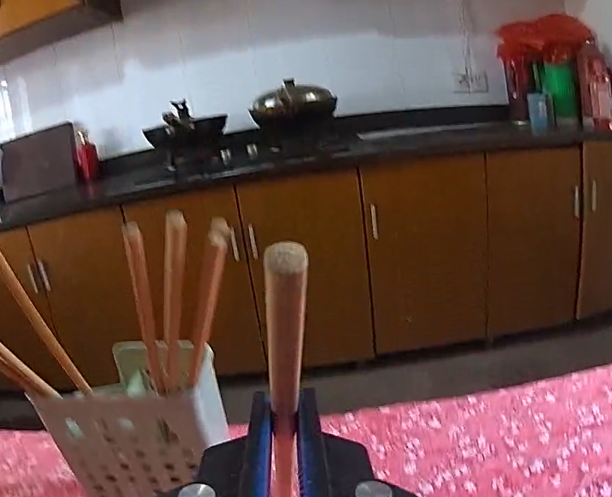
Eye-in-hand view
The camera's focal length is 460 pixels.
From the camera's point of view, how much farther is pixel <28, 199> than pixel <496, 303>? Report lengths in m.
0.25m
Could you estimate how far pixel <451, 153> is from the camera? Report lengths in m.
1.38m
How far is pixel <496, 303> away from pixel <550, 261>? Report lengths in m.
0.25m
depth of pixel <328, 117>
Report lengths in m.
1.60m
